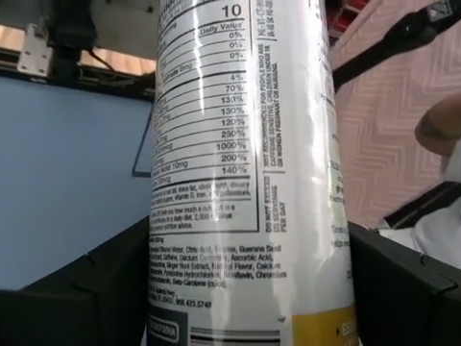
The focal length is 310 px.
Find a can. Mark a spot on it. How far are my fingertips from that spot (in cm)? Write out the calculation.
Where the fingertips would meet: pixel (244, 230), depth ~ 11.0 cm
Can: pixel (247, 173), depth ~ 7.1 cm
Ahead = object depth - fingertip depth = 7.1 - 11.0 = -3.9 cm
Right of the fingertips ~ -0.3 cm
Down from the fingertips ~ -2.0 cm
Distance = sqrt(ahead**2 + right**2 + down**2) = sqrt((-3.9)**2 + (-0.3)**2 + (-2.0)**2) = 4.4 cm
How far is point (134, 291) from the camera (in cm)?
7.8
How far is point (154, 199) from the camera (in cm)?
8.6
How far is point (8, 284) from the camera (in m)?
0.419
